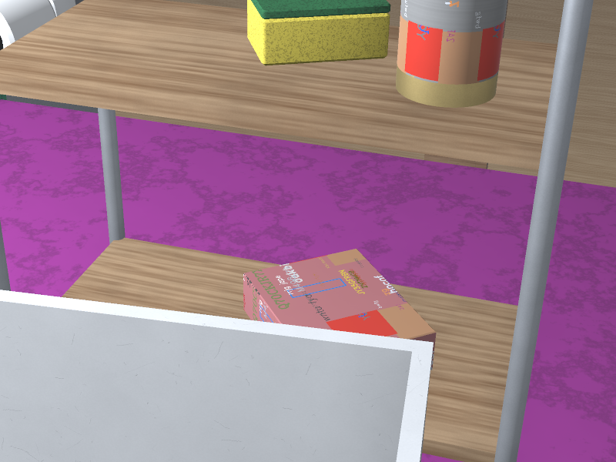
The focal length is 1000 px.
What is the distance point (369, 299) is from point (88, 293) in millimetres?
237

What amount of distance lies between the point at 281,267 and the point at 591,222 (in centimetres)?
34.8

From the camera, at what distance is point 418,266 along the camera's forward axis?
0.899 m

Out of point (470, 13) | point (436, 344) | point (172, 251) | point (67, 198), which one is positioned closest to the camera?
point (470, 13)

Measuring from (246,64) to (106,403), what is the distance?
280mm

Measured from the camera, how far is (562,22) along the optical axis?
1.703 feet

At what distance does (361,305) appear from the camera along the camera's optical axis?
0.757 m

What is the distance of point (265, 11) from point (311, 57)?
45 millimetres

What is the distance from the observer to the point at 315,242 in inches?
36.69

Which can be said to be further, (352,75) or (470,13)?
(352,75)

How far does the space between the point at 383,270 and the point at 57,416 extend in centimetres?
45.9

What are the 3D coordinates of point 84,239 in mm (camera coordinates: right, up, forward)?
(-207, -8, 928)

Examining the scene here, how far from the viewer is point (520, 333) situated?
0.613 m

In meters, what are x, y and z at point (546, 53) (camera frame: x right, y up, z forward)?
(0.166, 0.124, 0.696)

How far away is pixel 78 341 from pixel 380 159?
678mm

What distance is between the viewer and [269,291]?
2.528 feet

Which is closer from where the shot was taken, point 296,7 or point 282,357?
point 282,357

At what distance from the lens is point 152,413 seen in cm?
46.5

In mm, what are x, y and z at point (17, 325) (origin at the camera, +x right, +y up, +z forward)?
(-132, -43, 453)

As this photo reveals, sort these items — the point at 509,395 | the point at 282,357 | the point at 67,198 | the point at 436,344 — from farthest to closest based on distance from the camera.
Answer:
the point at 67,198 → the point at 436,344 → the point at 509,395 → the point at 282,357

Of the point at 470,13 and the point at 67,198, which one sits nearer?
the point at 470,13

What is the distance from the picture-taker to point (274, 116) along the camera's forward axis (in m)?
0.596

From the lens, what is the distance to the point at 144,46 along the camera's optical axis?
2.265ft
